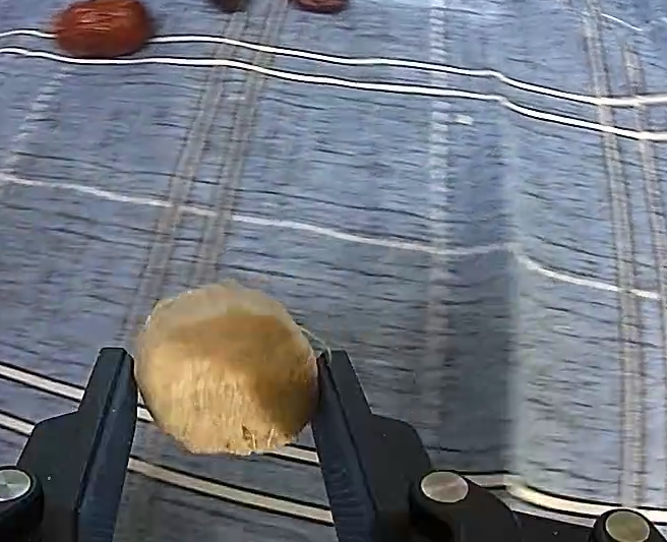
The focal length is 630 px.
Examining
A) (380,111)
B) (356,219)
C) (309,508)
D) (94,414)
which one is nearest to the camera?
(94,414)

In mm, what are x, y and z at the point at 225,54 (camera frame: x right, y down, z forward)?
(-43, -89, 243)

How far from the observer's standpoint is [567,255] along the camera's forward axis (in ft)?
0.63

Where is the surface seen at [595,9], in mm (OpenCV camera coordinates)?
(130, -118, 262)

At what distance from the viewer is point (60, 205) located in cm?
20.1

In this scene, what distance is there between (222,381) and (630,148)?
18.5cm

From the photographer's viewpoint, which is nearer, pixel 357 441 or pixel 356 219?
pixel 357 441

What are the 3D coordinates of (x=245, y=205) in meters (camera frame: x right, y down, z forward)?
(-0.029, -0.021, 0.203)

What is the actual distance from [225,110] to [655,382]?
0.582 ft

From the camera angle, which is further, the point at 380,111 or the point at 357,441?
the point at 380,111

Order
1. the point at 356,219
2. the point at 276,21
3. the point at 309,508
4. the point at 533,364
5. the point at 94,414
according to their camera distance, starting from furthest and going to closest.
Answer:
the point at 276,21 → the point at 356,219 → the point at 533,364 → the point at 309,508 → the point at 94,414

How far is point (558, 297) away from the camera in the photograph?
0.18 meters

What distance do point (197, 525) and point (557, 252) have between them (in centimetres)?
13.4

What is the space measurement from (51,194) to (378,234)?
0.11 meters

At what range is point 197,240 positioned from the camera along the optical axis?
0.20 meters

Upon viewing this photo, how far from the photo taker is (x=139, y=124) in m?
0.22

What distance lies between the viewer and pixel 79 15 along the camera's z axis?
230 mm

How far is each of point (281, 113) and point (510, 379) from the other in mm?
126

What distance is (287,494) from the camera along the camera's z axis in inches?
6.06

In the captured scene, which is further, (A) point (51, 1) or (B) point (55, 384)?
(A) point (51, 1)

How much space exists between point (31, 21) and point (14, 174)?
10.3cm

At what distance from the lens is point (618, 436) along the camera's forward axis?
16.2 centimetres

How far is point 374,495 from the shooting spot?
8.0 cm
